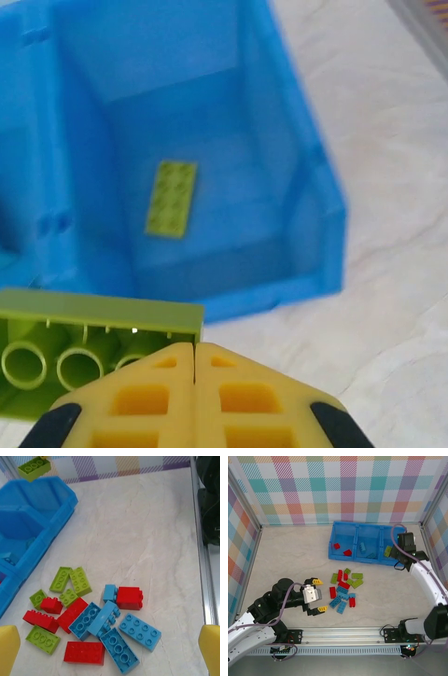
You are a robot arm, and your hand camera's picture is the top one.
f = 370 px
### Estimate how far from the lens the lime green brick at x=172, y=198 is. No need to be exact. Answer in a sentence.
Measured from the camera, the lime green brick at x=172, y=198 is 30 centimeters away.

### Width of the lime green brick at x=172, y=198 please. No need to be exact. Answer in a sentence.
The lime green brick at x=172, y=198 is roughly 3 centimeters across.

